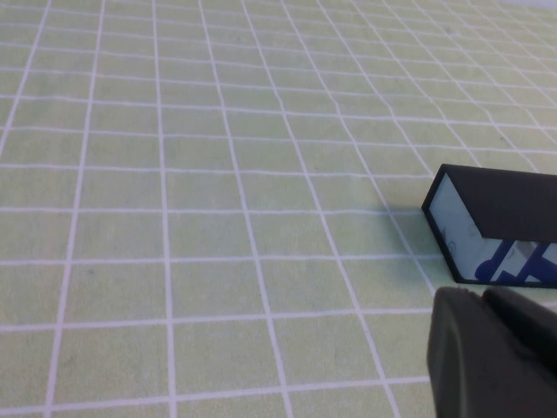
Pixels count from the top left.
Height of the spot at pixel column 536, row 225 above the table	35 millimetres.
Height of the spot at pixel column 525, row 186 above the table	36 millimetres.
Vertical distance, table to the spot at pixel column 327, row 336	0 millimetres.
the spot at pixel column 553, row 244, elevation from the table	33 millimetres.
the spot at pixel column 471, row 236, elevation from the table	27 millimetres.
